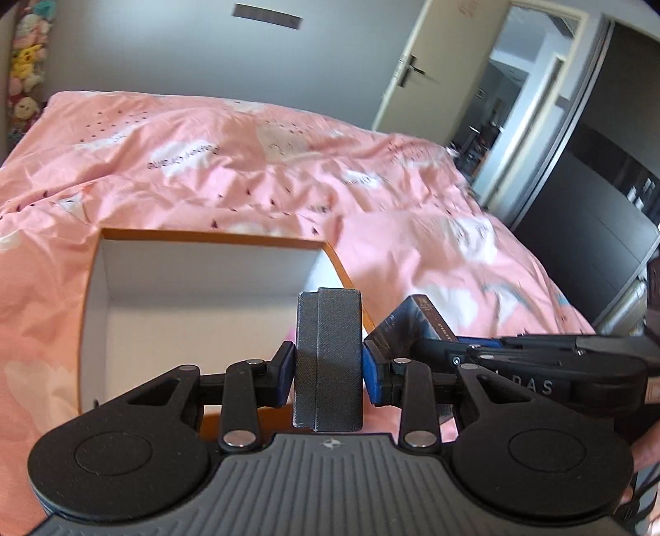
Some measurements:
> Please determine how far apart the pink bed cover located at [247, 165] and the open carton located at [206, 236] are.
0.412 metres
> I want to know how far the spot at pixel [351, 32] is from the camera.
1.554 metres
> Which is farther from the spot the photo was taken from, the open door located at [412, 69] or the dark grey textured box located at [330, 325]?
the open door
